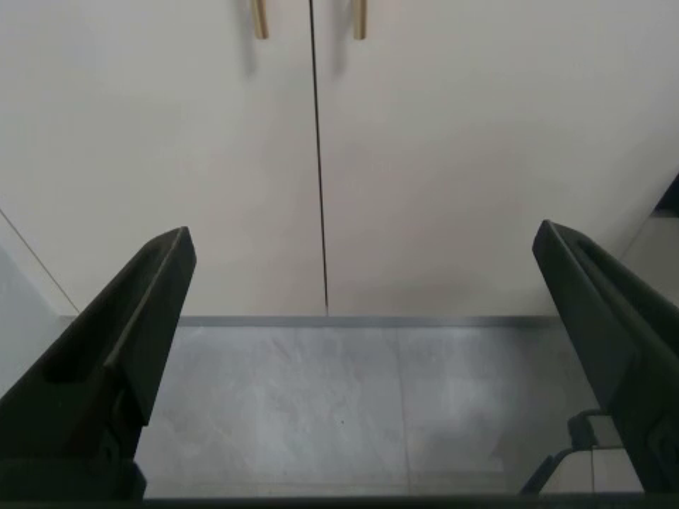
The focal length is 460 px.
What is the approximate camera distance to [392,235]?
23.93 inches

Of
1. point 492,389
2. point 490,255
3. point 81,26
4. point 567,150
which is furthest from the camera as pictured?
point 492,389

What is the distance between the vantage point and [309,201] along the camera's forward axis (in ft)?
1.839

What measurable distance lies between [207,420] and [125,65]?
1.915 ft

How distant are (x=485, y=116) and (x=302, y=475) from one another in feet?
1.927

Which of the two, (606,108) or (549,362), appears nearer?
(606,108)

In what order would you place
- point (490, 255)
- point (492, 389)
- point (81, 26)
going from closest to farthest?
1. point (81, 26)
2. point (490, 255)
3. point (492, 389)

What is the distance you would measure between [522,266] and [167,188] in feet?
1.607

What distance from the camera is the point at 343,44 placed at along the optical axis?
1.348ft

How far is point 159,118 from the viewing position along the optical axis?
467 mm

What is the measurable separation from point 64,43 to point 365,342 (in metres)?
0.668

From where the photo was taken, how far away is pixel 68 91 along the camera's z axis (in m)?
0.443

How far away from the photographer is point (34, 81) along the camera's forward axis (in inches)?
17.09

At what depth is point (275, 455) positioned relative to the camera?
74.2 cm

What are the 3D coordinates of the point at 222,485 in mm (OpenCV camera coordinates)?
(-182, 362, 710)

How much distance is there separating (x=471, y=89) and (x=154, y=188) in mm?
368

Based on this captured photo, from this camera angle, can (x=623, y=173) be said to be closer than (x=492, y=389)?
Yes

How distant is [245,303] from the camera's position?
2.412 feet

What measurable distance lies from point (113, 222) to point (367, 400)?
0.499m

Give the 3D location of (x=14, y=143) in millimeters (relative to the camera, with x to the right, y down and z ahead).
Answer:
(-351, -120, 490)

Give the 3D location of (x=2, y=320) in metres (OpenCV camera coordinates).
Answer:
(-0.477, 0.093, 0.638)

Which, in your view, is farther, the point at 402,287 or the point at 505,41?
the point at 402,287

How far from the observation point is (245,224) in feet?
1.933
